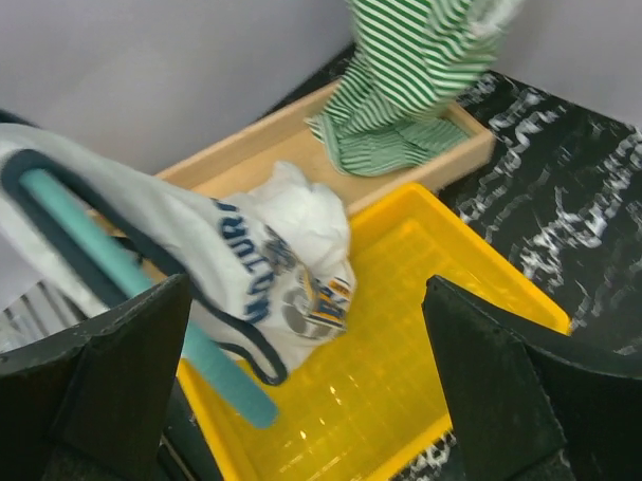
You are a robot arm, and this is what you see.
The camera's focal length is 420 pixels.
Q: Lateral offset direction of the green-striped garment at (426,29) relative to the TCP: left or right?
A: right
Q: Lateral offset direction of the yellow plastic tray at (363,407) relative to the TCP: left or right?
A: right
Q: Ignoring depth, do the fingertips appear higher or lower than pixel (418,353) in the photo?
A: Higher
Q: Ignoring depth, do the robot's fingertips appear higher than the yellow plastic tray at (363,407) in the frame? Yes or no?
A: Yes
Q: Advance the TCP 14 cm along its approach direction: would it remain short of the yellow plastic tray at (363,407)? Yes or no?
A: No
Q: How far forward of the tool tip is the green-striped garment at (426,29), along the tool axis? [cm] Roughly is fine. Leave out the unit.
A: 38
